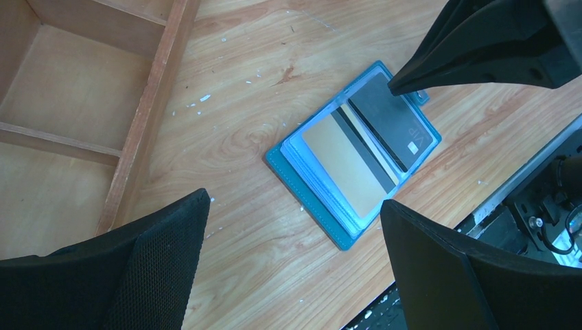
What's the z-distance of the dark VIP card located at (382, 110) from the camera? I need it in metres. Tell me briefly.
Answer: Maybe 0.27 metres.
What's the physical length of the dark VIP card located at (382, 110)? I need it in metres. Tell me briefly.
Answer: I'd say 0.08 metres.
